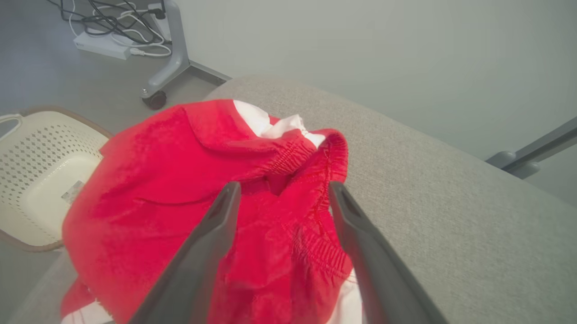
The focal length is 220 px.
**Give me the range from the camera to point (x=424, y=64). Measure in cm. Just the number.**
43.3

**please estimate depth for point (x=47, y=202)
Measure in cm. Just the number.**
49.4

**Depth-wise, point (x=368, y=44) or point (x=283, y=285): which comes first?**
point (x=283, y=285)

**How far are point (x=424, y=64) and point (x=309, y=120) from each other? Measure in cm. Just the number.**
32.0

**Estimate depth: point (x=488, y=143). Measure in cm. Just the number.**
50.1

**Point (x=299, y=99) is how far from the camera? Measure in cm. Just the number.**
30.1

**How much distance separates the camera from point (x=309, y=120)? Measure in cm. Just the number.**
27.8

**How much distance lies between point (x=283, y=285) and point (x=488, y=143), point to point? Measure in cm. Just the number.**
60.0

